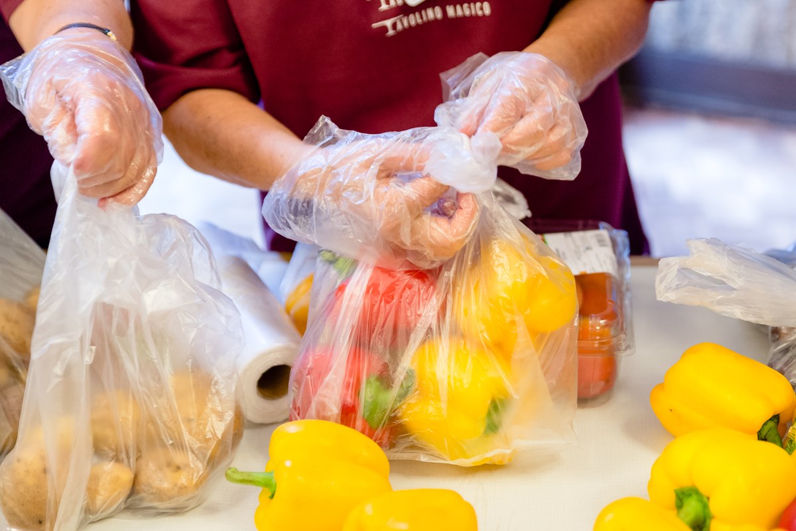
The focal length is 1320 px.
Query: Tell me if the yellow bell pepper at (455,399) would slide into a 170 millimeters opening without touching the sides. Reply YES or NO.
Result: YES
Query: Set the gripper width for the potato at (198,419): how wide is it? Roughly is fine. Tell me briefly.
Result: About 65 millimeters across.
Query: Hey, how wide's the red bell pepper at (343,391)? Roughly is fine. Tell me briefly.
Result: The red bell pepper at (343,391): about 84 millimeters.
